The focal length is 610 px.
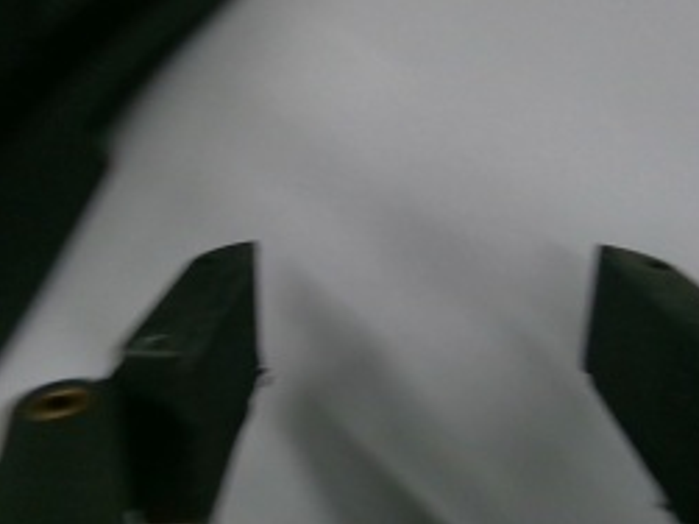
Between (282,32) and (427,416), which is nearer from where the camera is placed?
(427,416)

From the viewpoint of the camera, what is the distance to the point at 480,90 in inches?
5.75

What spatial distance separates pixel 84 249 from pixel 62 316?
1.6 centimetres

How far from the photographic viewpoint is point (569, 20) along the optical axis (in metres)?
0.152

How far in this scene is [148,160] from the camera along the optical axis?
0.495 ft

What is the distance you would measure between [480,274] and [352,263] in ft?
0.089

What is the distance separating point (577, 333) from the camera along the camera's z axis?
119mm

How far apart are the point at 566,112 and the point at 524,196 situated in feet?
0.083

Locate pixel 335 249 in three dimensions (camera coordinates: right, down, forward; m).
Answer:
(-0.003, -0.003, 0.132)

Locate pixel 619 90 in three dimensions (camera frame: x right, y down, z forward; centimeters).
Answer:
(6.4, -4.1, 14.1)

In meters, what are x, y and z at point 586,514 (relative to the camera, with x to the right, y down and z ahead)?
(0.042, 0.044, 0.107)

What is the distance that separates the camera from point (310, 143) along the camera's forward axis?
5.70 inches

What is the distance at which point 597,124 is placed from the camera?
0.138 metres

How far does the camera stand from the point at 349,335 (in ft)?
0.407

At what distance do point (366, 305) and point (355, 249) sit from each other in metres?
0.013

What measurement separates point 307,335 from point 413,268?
0.026 m

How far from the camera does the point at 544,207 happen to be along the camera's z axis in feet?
0.428

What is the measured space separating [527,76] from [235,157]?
74 mm

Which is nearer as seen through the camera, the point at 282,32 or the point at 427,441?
the point at 427,441

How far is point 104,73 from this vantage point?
0.517 feet
